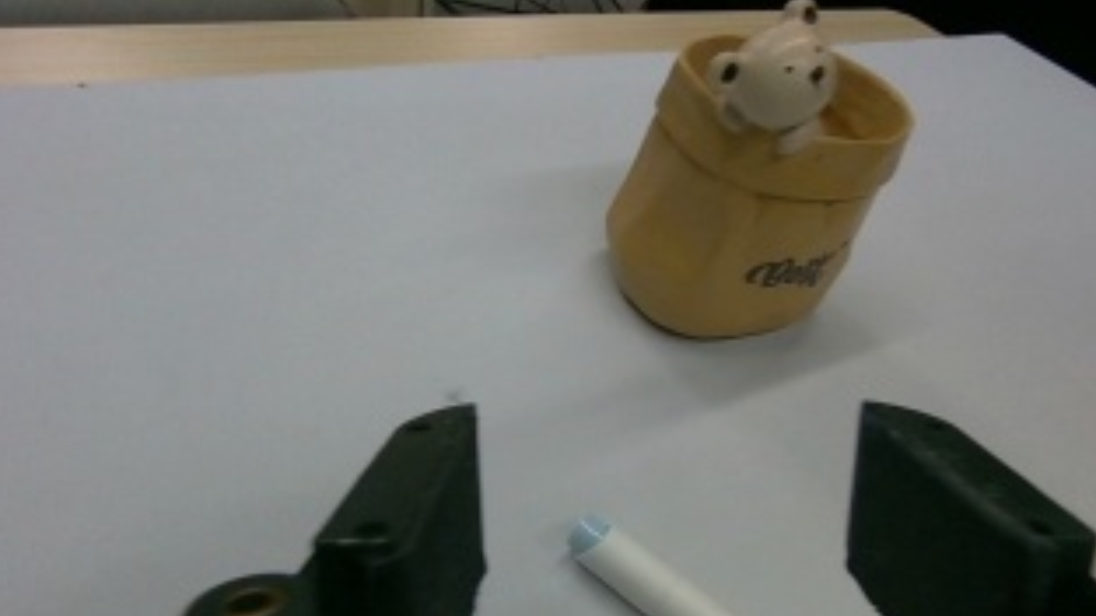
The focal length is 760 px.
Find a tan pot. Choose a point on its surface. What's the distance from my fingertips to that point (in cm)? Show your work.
Where the fingertips would meet: at (673, 457), depth: about 11.4 cm
Tan pot: at (737, 218), depth: about 23.0 cm
Ahead = object depth - fingertip depth = 23.0 - 11.4 = 11.6 cm
Right of the fingertips: about 2.9 cm
Down from the fingertips: about -6.4 cm
Total distance = sqrt(ahead^2 + right^2 + down^2) = sqrt(11.6^2 + 2.9^2 + (-6.4)^2) = 13.6 cm
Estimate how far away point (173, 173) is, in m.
0.268
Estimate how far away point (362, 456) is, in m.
0.203
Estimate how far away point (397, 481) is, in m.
0.081
